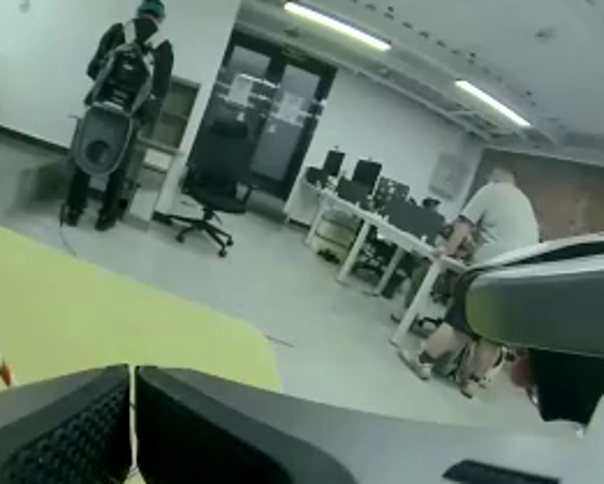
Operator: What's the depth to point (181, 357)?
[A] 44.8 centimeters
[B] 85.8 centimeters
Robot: [A]
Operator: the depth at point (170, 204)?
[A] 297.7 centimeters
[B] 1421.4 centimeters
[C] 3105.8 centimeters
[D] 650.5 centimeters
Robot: [A]
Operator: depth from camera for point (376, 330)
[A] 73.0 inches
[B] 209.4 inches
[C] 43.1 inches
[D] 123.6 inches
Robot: [D]
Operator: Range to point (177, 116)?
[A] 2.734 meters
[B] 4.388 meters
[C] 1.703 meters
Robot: [A]
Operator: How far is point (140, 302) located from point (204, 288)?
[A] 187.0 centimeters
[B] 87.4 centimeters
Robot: [A]
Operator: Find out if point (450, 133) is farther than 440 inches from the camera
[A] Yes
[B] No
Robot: [B]
